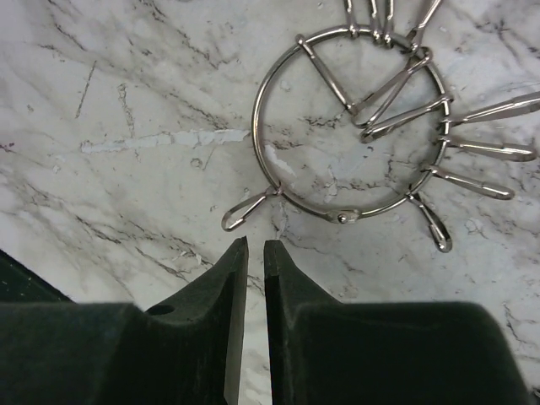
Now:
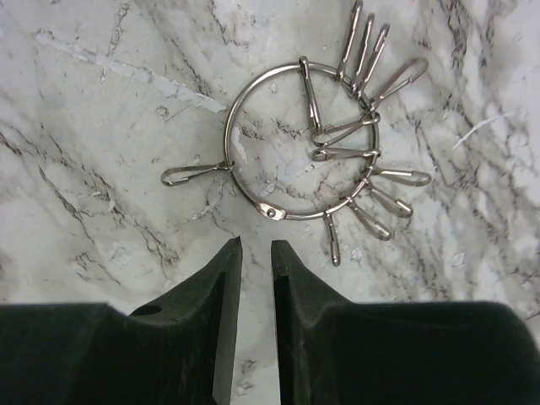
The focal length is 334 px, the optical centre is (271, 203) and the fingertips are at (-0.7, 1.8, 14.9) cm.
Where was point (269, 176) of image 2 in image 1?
[325, 180]
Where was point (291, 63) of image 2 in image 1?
[290, 49]
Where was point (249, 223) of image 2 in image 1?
[327, 233]
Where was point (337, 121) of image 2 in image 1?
[377, 83]
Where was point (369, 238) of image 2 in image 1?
[484, 201]
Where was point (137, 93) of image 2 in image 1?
[168, 156]
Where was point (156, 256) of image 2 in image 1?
[255, 289]
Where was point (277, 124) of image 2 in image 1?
[307, 122]
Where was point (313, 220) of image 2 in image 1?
[397, 207]
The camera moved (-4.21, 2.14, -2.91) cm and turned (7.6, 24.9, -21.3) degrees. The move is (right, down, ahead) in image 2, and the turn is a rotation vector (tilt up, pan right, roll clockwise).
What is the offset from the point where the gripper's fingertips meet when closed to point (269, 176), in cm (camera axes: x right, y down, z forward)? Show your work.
Same point in image 1: (325, 180)
Lens distortion: small
With the camera's turn undone = (325, 180) rotated by (-7.6, -24.9, 21.3) degrees = (177, 218)
Parallax in x = 177 - 269 = -92 px
Pixels from centre = 177 - 271 = -94 px
Depth = (focal length * move right - pixels from centre * move ahead) / parallax = (334 * (-4.21) - (-94) * (-2.91)) / (-92) = (-1406.14 - 273.54) / (-92) = -1679.68 / (-92) = 18.3 cm
Right of the camera = (x - centre x) * depth / focal length = (269 - 271) * 18.3 / 334 = -0.1 cm
Down from the camera = (y - centre y) * depth / focal length = (176 - 203) * 18.3 / 334 = -1.5 cm
From the fingertips = (right, down, depth) - fingertips = (-0.1, -1.5, 18.3) - (-0.7, 1.8, 14.9) = (0.6, -3.3, 3.4) cm
Between the fingers? no
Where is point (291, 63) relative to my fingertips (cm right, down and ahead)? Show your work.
Same point in image 1: (290, 49)
Lens distortion: small
With the camera's turn undone = (290, 49) rotated by (-7.6, -24.9, 21.3) degrees = (193, 85)
Parallax in x = 193 - 291 = -98 px
Pixels from centre = 193 - 271 = -78 px
Depth = (focal length * move right - pixels from centre * move ahead) / parallax = (334 * (-4.21) - (-78) * (-2.91)) / (-98) = (-1406.14 - 226.98) / (-98) = -1633.12 / (-98) = 16.7 cm
Right of the camera = (x - centre x) * depth / focal length = (291 - 271) * 16.7 / 334 = 1.0 cm
Down from the camera = (y - centre y) * depth / focal length = (63 - 203) * 16.7 / 334 = -7.0 cm
From the fingertips = (right, down, depth) - fingertips = (1.0, -7.0, 16.7) - (-0.7, 1.8, 14.9) = (1.7, -8.8, 1.8) cm
Between the fingers? no
